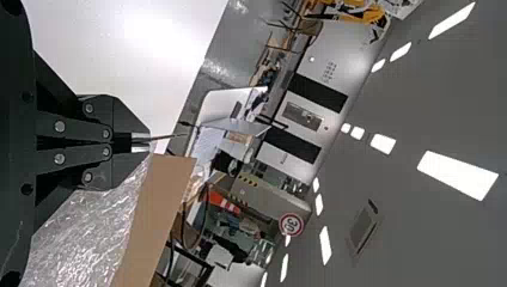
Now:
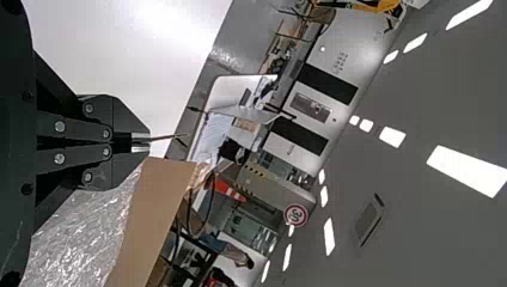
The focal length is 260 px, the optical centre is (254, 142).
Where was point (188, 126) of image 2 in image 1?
[179, 141]
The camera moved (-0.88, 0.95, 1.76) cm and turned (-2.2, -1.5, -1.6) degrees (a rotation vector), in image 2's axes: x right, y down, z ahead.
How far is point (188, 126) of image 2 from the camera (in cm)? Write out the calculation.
In image 1: (179, 141)
Lens distortion: small
Corrected for the turn = (179, 141) rotated by (2.2, 1.5, 1.6) degrees = (186, 129)
Shift in y = 129 − 126 = 3 px, too small to triangulate
Depth ≈ 274.6 cm
